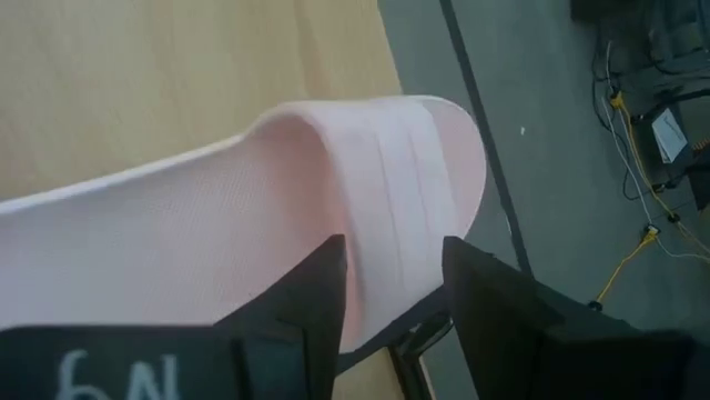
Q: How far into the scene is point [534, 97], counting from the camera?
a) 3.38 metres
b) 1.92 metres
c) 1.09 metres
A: b) 1.92 metres
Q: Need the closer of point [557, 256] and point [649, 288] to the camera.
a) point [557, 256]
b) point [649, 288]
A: a) point [557, 256]
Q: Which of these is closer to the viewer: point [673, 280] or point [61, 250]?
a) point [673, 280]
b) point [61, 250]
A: b) point [61, 250]
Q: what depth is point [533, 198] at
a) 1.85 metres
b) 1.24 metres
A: a) 1.85 metres
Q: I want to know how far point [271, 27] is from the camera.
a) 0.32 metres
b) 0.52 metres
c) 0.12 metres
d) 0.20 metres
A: a) 0.32 metres
